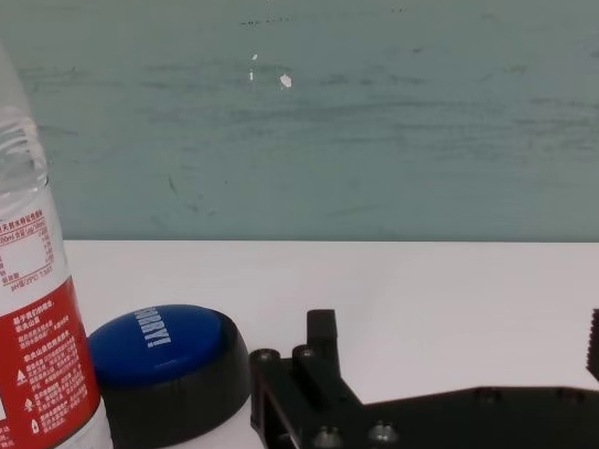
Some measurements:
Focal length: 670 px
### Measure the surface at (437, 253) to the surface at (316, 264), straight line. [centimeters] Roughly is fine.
9 cm

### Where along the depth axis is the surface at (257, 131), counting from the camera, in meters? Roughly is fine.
0.50 m

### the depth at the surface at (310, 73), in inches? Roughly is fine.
19 in

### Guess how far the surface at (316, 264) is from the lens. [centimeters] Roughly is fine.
47 cm

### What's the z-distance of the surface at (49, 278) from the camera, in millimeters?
229 mm

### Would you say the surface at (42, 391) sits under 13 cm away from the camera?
nope

